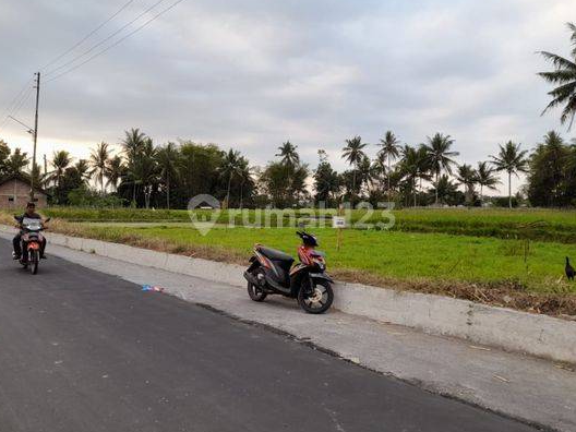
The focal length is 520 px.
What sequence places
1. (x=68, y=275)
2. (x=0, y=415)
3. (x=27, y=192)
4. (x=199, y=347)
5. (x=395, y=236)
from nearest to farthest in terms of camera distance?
(x=0, y=415)
(x=199, y=347)
(x=68, y=275)
(x=395, y=236)
(x=27, y=192)

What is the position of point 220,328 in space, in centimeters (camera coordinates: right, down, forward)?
(-83, 139, 638)

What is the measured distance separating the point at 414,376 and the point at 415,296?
2.17m

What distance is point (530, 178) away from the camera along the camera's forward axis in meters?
75.2

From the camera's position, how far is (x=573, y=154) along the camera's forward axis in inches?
2579

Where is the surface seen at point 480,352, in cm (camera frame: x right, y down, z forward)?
(207, 147, 554)

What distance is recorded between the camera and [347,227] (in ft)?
103

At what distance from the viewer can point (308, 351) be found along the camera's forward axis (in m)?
5.44

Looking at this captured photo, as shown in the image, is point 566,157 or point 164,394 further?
point 566,157

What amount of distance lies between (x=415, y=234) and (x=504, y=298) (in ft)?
66.1

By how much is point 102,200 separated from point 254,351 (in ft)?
175

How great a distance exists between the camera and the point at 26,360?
16.2 feet

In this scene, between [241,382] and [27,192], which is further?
[27,192]

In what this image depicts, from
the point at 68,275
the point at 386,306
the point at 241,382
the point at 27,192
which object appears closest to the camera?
the point at 241,382

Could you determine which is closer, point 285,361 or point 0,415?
point 0,415

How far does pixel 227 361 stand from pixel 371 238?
17499 millimetres

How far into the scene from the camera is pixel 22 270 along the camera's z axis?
1186 cm

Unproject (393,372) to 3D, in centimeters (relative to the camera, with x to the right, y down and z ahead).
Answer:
(98, 146, 482)

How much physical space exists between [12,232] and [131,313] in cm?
2488

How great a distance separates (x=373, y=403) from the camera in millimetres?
4007

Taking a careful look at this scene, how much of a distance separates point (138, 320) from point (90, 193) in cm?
5373

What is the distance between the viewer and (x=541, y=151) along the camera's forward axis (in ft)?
237

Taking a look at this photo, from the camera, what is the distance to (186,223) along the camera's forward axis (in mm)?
43338
